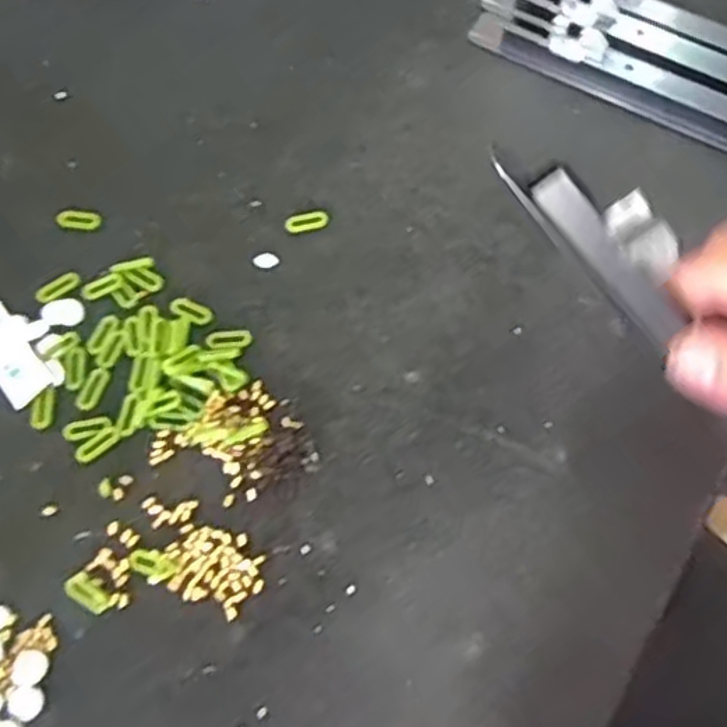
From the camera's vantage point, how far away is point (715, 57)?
16.47 inches

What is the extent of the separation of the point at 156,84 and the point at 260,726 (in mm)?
311

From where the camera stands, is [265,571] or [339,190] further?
[339,190]

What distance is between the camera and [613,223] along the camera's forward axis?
0.28 meters

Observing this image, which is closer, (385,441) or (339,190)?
(385,441)

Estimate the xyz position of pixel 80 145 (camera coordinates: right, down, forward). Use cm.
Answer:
(-14.5, -11.1, 42.4)

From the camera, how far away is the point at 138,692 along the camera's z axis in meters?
0.34

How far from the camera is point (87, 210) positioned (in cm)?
40.9

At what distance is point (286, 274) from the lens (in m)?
0.40

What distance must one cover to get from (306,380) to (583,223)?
0.488 ft

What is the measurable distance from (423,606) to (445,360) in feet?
0.34

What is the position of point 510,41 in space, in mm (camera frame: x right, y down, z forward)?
(78, -171, 434)

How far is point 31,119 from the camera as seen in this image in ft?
1.41

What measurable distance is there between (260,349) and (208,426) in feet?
0.14

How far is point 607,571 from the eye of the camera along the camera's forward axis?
353 millimetres

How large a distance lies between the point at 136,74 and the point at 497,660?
0.34 metres

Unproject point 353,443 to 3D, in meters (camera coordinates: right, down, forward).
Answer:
(-0.004, 0.034, 0.371)

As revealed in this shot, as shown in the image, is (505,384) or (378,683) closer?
(378,683)

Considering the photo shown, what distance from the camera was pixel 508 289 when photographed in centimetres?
39.3

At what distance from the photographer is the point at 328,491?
1.191ft

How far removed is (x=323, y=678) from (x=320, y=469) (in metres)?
0.08
